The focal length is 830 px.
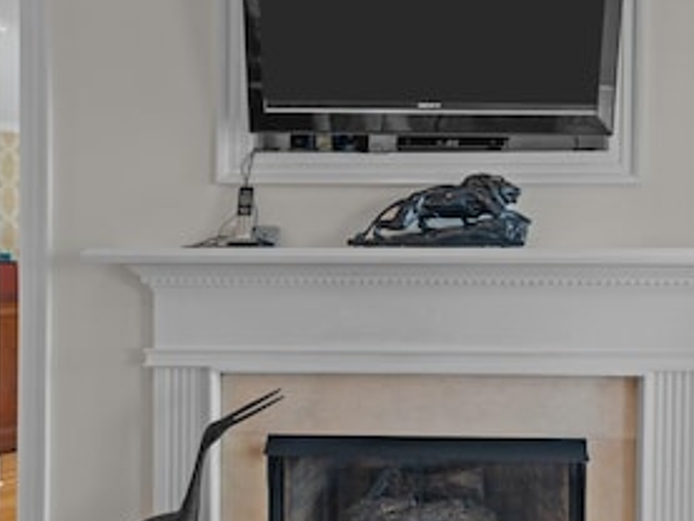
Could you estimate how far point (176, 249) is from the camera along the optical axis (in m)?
2.24

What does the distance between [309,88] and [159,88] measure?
0.45 meters

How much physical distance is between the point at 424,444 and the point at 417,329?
33 centimetres

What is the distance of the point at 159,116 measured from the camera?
7.80ft

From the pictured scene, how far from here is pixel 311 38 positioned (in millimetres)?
2189

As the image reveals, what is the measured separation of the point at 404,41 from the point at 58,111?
3.24 feet

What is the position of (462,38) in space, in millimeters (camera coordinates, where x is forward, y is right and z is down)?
(2140, 303, -571)

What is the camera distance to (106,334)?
2.39 m

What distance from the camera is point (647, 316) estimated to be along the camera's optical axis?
83.7 inches

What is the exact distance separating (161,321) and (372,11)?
1002 mm

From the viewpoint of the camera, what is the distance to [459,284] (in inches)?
86.0

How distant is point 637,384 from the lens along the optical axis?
216cm

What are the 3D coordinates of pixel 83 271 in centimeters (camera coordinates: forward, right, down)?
(239, -73, 3)

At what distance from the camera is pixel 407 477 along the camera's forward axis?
235cm

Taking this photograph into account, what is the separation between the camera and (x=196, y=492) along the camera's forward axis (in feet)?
6.61

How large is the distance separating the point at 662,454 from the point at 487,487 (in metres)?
0.50

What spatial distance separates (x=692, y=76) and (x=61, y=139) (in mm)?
1750

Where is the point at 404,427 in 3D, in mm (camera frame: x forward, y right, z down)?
(2261, 163, 459)
